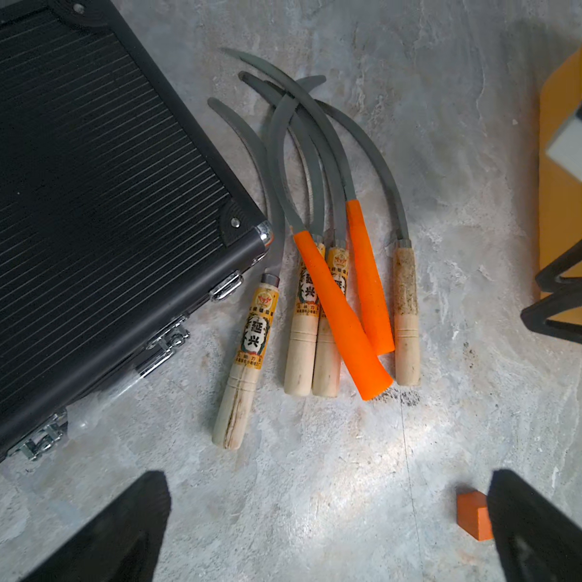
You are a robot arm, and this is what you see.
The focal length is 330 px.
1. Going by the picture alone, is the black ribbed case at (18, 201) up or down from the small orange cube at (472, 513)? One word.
up
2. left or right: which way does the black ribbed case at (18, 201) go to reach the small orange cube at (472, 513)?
right
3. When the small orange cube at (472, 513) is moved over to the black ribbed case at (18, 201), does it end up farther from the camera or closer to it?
closer
